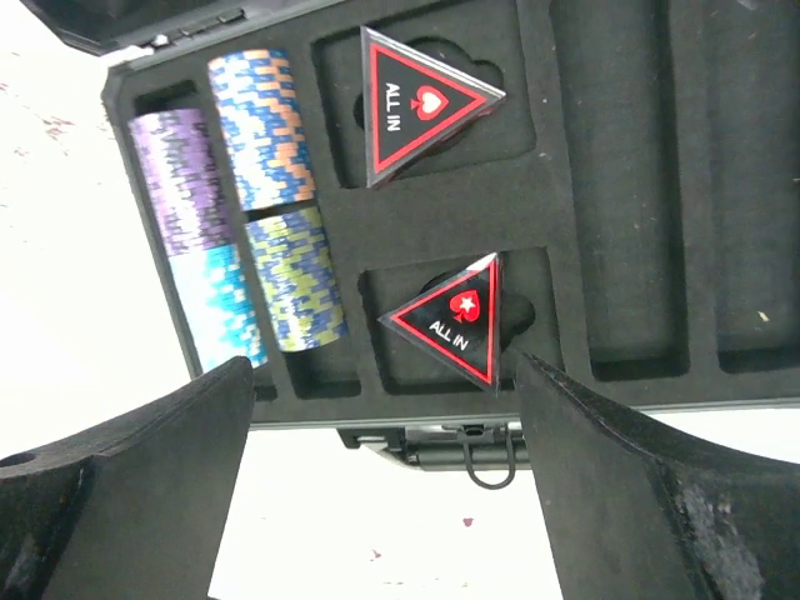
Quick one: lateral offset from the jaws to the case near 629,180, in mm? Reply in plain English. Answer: Relative to the jaws, the side-to-side position of the case near 629,180 is 107 mm to the right.
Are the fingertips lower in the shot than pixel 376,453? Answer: No.
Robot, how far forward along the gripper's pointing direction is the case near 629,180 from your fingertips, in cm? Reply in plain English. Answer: Along the gripper's pointing direction, the case near 629,180 lies ahead of the fingertips by 10.0 cm.
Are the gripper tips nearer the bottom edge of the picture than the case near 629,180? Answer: Yes.
